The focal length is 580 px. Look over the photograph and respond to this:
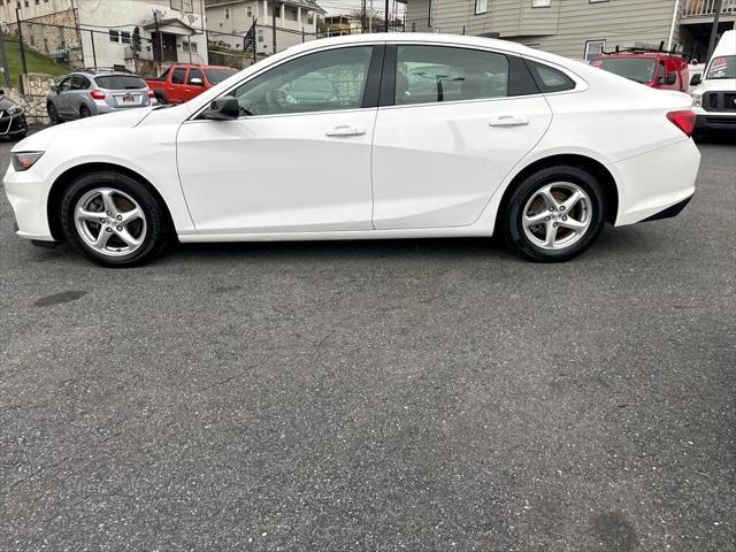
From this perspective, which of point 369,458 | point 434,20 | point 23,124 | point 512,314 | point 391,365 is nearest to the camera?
point 369,458

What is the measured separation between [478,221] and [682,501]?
2614 millimetres

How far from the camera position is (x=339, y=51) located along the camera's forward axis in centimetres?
422

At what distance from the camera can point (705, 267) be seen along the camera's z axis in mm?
4453

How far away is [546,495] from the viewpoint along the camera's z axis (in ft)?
6.97

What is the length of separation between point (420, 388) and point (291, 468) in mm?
796

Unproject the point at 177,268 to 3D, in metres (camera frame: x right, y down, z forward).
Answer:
(-1.44, -0.06, 4.44)

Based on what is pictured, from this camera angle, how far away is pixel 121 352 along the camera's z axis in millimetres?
3170

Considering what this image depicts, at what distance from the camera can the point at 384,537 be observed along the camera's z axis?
1940mm

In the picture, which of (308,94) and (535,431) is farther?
(308,94)

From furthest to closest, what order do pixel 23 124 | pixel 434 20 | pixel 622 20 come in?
pixel 434 20 → pixel 622 20 → pixel 23 124

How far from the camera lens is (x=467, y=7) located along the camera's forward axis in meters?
26.7

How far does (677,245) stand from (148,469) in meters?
4.57

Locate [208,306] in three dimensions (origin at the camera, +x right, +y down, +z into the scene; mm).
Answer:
(-1026, 196, 3766)

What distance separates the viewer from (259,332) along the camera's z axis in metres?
3.39

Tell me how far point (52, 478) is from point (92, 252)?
252 cm

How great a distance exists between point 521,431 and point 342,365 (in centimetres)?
98

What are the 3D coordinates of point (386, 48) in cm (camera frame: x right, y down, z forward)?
(14, -164, 422)

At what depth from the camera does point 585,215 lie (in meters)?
4.41

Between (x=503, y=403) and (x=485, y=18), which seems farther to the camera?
(x=485, y=18)

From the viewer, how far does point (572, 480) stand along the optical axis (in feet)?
7.19

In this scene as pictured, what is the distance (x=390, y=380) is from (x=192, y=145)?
234 centimetres

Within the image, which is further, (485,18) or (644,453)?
(485,18)
